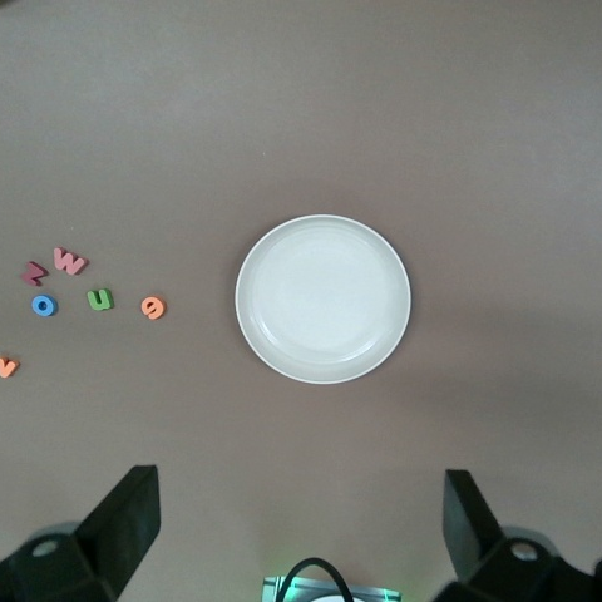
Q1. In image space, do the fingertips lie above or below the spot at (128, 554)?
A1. Above.

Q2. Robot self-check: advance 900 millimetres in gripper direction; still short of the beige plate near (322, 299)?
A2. No.

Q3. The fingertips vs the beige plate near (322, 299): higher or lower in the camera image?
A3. Lower.

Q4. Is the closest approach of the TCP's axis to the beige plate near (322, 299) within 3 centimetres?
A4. Yes.

